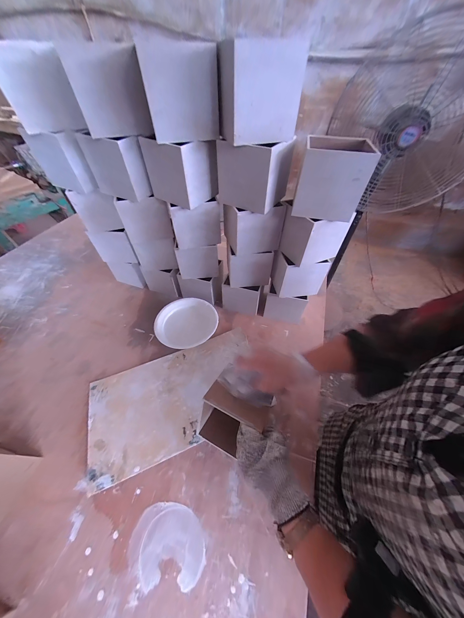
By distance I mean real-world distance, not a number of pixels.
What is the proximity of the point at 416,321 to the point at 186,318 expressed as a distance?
1.618ft

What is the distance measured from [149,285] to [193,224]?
0.308 m

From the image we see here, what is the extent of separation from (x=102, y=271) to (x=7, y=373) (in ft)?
1.346

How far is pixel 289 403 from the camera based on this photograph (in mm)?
480

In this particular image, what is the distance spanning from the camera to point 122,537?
13.86 inches

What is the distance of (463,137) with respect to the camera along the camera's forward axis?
1.299 meters

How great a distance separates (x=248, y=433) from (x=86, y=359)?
1.584 ft

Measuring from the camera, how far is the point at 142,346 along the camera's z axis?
590mm

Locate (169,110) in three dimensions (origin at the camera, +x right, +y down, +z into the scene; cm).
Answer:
(-10.2, -32.5, 33.5)

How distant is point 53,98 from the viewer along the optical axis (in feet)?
1.265

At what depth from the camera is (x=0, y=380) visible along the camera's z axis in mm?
519

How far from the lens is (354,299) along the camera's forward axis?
5.189 ft

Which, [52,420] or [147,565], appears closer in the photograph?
[147,565]

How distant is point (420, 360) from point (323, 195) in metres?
0.310

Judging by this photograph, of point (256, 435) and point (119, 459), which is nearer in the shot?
point (256, 435)

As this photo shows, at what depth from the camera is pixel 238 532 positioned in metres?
0.355

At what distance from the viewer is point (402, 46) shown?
3.804 feet

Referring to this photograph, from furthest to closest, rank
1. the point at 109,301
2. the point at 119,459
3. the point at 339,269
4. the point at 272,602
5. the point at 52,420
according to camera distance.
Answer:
the point at 339,269
the point at 109,301
the point at 52,420
the point at 119,459
the point at 272,602

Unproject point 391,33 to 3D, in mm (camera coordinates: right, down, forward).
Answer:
(854, -1477, 1096)

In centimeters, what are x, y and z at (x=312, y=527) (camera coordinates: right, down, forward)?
(9.8, 26.8, 25.1)

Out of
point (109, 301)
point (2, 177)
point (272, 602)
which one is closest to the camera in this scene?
point (272, 602)

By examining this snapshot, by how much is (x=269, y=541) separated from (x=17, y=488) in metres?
0.460

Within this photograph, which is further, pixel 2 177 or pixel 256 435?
pixel 2 177
